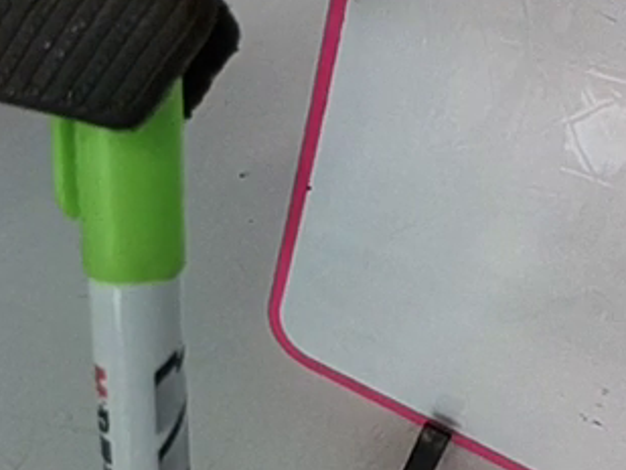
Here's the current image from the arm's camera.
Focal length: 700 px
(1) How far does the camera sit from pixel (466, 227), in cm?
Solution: 25.6 cm.
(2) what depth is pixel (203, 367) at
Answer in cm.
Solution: 34.2 cm.
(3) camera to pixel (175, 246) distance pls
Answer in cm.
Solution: 7.2 cm.
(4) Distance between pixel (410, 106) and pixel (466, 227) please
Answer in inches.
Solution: 1.9 in.
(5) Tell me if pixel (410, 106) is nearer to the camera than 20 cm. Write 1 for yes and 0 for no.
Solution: 0
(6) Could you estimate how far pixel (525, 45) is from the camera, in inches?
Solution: 8.4 in.
